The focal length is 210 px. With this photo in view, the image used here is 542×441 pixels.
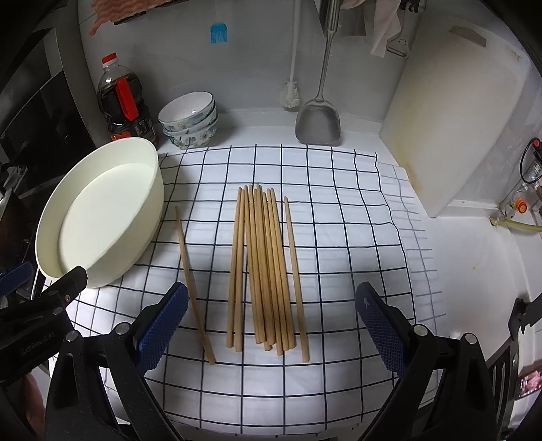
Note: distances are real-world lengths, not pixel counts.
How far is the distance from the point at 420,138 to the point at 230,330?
1.533 ft

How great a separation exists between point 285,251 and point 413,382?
0.244 metres

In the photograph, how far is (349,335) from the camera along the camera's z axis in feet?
0.729

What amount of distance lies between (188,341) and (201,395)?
71 mm

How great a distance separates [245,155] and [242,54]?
22.2 centimetres

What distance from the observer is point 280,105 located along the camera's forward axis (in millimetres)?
410

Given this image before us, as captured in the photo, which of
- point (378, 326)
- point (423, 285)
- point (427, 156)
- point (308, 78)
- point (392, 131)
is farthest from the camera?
point (392, 131)

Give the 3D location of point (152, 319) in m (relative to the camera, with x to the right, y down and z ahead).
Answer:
(-0.050, 0.037, 0.072)

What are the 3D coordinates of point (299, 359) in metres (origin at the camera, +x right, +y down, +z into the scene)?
(0.032, 0.148, 0.207)

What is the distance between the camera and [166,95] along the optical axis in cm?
35.3

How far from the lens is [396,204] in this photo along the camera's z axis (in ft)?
1.092

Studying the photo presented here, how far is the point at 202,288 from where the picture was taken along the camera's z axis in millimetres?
250

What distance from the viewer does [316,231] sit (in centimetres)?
30.0

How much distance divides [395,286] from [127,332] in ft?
0.999

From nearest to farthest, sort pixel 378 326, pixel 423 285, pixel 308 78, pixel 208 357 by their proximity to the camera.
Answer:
pixel 378 326 → pixel 208 357 → pixel 423 285 → pixel 308 78

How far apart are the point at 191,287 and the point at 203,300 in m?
0.024

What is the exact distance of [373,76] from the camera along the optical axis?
0.330 metres

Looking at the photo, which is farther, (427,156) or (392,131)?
(392,131)

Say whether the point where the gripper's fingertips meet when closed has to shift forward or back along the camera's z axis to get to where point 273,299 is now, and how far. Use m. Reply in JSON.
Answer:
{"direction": "forward", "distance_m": 0.115}

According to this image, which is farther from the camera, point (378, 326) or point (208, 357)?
point (208, 357)

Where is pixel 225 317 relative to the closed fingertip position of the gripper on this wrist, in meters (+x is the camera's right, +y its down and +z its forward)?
(-0.057, 0.067, 0.103)

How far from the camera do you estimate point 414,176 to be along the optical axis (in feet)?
1.139

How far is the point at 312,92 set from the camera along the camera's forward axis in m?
0.377

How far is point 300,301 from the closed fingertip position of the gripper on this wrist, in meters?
0.130

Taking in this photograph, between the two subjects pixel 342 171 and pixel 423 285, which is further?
pixel 342 171

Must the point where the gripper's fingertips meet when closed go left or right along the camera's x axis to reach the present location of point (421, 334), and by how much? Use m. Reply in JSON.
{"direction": "right", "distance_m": 0.058}

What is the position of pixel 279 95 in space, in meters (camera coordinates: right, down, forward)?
(0.017, -0.295, 0.385)
